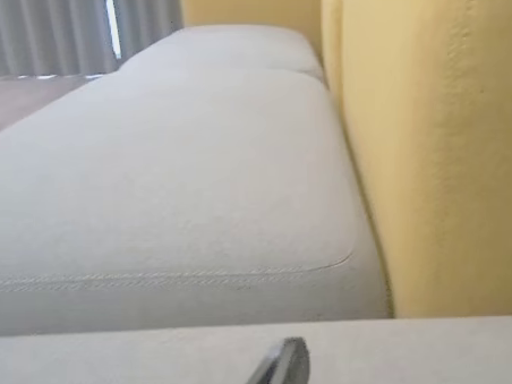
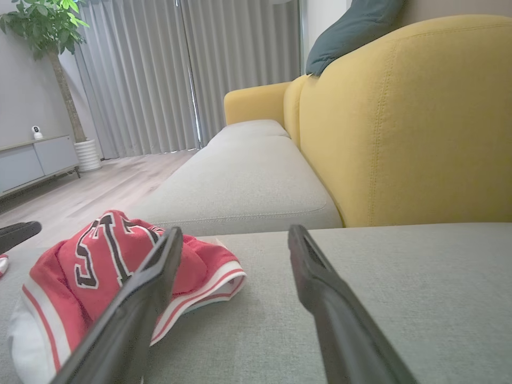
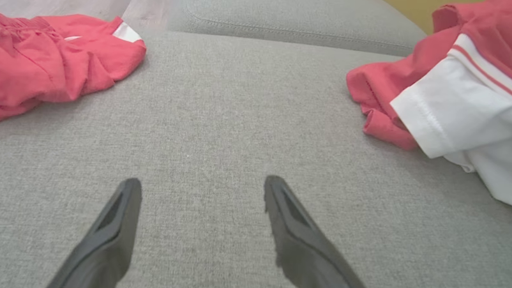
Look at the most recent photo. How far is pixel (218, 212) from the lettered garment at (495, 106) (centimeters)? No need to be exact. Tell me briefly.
Best guess: 18 cm.
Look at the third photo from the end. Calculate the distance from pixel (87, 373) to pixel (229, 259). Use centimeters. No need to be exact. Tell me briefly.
It's about 23 cm.
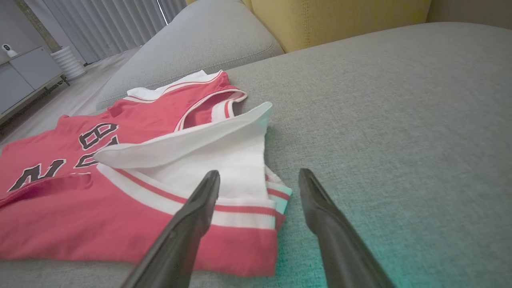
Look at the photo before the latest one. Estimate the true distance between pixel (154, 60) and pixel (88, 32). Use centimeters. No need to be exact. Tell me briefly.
About 9 cm apart.
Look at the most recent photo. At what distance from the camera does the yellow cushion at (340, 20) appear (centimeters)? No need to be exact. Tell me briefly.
The depth is 40 cm.
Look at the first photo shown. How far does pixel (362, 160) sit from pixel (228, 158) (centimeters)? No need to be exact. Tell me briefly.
Looks like 21 cm.
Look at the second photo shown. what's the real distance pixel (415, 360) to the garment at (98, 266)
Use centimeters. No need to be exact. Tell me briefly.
About 26 cm.
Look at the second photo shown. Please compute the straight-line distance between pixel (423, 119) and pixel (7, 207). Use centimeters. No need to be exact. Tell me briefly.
Straight line: 296 cm.
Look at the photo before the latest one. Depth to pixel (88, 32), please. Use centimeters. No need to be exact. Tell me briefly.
About 32 cm.
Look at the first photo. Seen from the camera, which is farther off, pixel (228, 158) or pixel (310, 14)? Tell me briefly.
Pixel (310, 14), by depth.
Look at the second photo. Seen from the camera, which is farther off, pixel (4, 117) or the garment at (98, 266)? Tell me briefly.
Pixel (4, 117), by depth.
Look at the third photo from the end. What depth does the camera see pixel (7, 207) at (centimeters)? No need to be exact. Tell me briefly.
About 208 cm from the camera.
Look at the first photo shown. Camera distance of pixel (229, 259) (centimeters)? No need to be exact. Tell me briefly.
Around 55 cm.
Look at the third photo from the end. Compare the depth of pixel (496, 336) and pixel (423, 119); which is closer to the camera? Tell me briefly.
Pixel (496, 336) is in front.
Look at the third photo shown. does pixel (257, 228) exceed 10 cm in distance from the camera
yes
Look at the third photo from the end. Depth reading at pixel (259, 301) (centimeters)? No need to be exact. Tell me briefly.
About 27 cm from the camera.
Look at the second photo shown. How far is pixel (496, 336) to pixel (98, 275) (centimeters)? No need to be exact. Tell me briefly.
approx 32 cm
